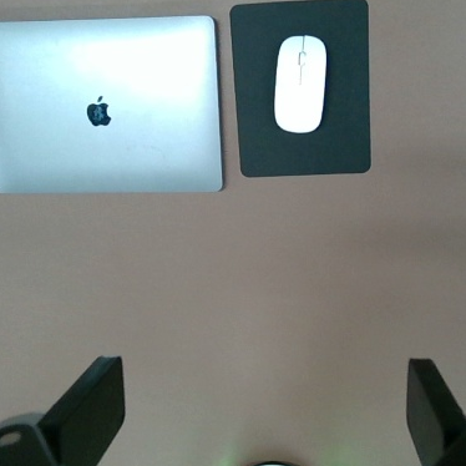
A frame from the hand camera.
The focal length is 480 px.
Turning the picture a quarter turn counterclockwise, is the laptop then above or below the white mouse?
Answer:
Below.
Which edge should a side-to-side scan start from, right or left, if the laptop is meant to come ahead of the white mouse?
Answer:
Left.
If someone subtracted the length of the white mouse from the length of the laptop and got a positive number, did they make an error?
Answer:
No.
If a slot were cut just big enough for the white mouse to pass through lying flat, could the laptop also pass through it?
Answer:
No.
